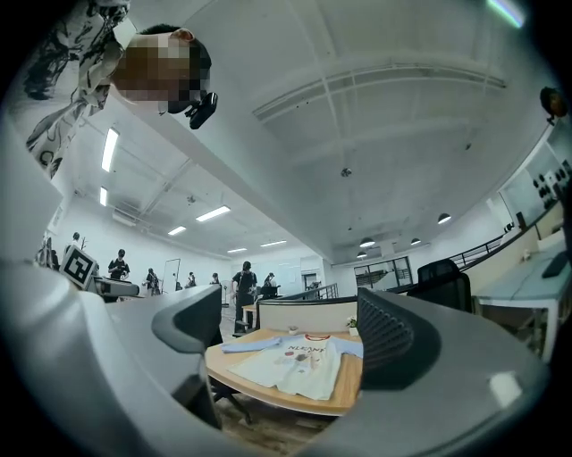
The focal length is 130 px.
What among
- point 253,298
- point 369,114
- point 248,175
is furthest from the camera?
point 253,298

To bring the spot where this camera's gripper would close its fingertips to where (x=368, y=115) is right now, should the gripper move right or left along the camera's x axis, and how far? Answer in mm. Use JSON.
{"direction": "right", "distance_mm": 1460}

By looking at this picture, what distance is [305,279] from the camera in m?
5.62

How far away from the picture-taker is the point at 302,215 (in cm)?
289.8

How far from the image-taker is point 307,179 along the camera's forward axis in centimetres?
325.2

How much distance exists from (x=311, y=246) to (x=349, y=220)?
2.46m

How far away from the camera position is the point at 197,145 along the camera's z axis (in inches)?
34.46

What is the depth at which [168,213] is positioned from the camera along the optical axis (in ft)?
13.44

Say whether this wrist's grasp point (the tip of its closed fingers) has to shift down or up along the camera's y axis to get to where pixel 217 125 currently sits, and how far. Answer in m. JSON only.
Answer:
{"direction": "up", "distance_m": 0.985}

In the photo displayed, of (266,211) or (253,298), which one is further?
(253,298)

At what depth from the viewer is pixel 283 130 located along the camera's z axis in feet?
6.95

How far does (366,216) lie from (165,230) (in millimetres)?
8229

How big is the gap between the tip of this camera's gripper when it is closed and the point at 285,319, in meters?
1.28

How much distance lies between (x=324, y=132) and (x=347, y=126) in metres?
0.43

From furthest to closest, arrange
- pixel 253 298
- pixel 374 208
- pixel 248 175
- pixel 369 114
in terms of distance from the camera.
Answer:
pixel 374 208 → pixel 253 298 → pixel 369 114 → pixel 248 175

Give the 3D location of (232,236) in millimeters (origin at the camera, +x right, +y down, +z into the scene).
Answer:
(-2639, 672, 6375)

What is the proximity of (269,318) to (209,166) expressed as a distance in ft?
5.05

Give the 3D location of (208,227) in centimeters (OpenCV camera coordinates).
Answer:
(-333.2, 16.5, 533.4)

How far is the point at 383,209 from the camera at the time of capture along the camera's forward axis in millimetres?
4529

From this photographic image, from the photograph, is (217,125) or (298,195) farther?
(298,195)

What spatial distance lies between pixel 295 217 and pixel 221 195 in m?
2.43

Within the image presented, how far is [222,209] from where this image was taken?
2.94 meters

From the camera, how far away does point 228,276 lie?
641.1 cm

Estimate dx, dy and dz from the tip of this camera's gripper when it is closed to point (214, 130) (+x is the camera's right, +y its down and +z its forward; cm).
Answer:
(-64.6, -88.9, 88.7)

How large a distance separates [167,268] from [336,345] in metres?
4.42

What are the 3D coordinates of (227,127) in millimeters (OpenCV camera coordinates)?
(-613, -1001, 1167)

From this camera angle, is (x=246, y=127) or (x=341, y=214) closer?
(x=246, y=127)
